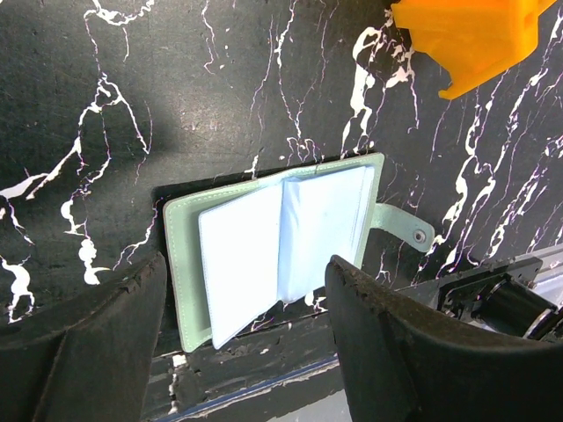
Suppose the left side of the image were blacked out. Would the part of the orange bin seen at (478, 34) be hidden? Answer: No
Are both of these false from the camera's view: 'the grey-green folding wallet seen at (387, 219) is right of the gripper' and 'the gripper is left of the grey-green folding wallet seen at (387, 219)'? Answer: No
